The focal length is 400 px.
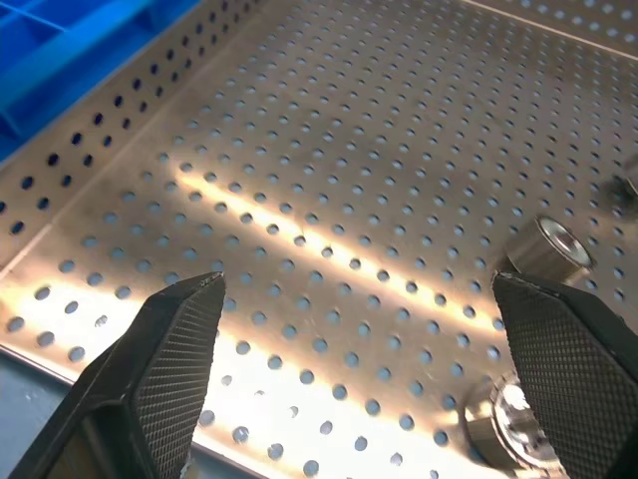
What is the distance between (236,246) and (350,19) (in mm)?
240

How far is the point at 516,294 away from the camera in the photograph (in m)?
0.092

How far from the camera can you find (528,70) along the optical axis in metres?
0.329

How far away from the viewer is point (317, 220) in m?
0.225

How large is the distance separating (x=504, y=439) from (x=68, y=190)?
23.3cm

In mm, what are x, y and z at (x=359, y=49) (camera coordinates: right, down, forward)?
(36, -152, 313)

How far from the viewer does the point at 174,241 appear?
8.09 inches

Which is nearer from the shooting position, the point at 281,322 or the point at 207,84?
the point at 281,322

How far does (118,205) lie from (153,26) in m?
0.103

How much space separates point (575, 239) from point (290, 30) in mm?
255

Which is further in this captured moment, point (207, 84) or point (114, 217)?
point (207, 84)

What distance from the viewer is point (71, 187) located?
20.2cm

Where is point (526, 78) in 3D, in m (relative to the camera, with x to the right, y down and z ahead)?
(0.176, -0.134, 0.323)

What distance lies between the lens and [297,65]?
293mm

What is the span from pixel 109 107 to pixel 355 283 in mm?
159

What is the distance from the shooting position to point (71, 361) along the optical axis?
167 millimetres

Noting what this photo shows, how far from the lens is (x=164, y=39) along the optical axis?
224 millimetres

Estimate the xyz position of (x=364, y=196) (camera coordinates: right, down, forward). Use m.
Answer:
(0.030, -0.026, 0.239)

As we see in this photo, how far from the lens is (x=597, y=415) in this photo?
2.55 inches

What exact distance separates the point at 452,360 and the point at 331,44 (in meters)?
0.252

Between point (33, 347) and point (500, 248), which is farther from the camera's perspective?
point (500, 248)
